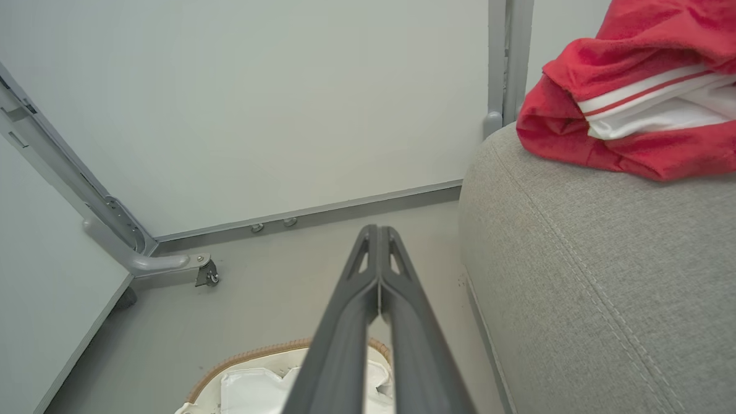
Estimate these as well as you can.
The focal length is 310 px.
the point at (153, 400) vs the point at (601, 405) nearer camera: the point at (601, 405)
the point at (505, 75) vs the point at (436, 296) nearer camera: the point at (436, 296)
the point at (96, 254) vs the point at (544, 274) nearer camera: the point at (544, 274)
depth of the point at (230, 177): 32 inches
